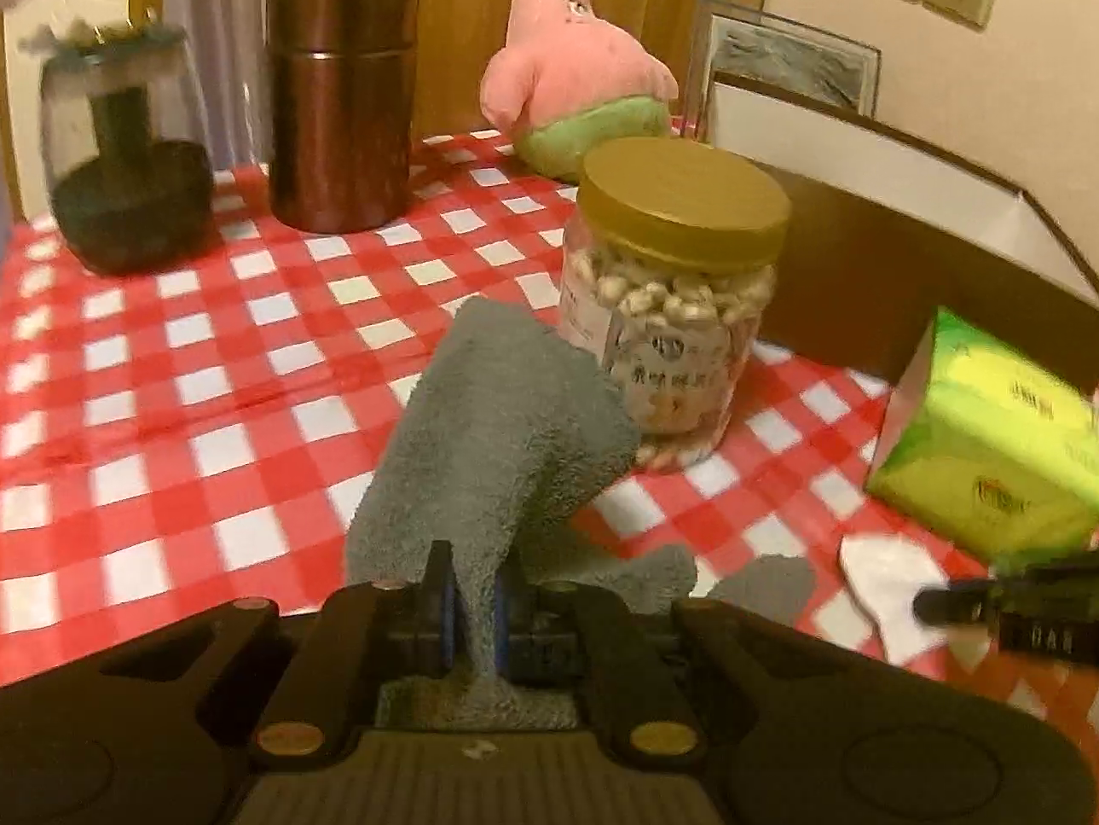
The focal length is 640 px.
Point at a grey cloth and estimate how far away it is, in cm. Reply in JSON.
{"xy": [511, 433], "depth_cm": 16.4}
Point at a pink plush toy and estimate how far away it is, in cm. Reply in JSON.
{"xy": [572, 83], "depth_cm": 47.0}
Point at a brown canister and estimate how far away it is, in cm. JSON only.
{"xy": [340, 29], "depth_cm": 36.0}
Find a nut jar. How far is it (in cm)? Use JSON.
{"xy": [676, 229], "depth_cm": 22.5}
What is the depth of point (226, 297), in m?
0.388
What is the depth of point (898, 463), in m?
0.275
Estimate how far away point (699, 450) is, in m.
0.308
